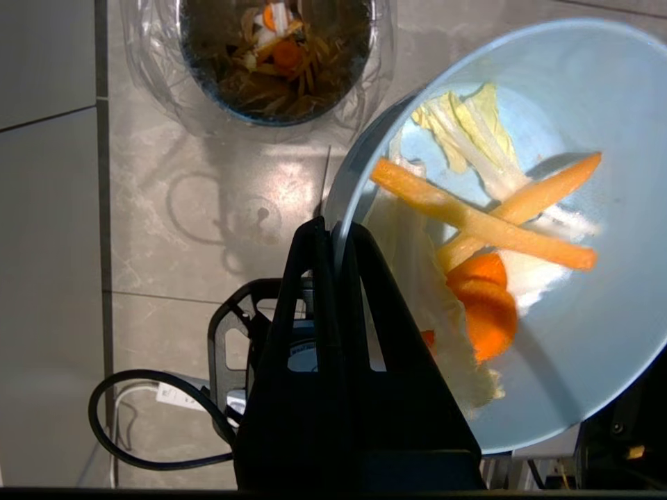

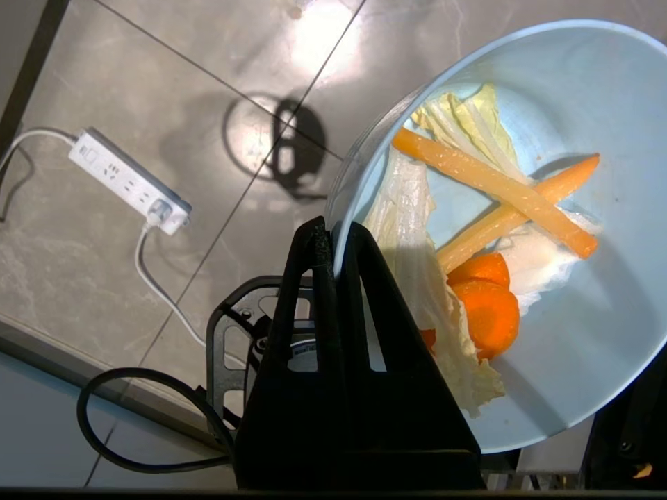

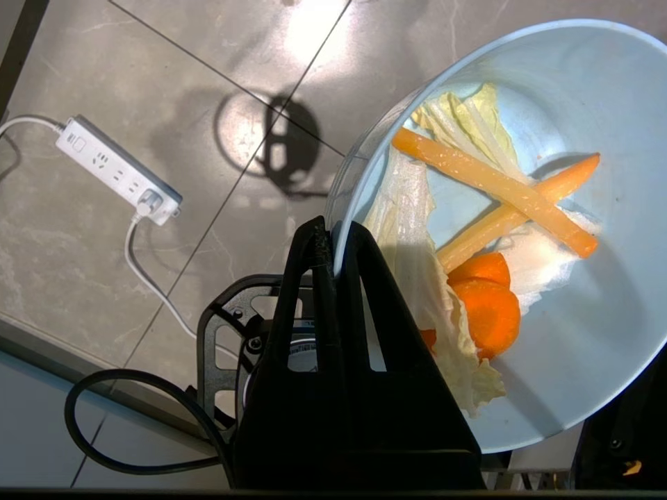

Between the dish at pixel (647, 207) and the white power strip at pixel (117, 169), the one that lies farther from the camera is the white power strip.
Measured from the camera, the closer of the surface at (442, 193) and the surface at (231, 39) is the surface at (442, 193).
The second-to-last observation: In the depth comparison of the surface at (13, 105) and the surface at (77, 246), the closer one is the surface at (13, 105).
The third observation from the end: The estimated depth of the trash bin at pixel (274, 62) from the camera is 62 cm.
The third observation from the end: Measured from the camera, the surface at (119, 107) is 70 cm away.
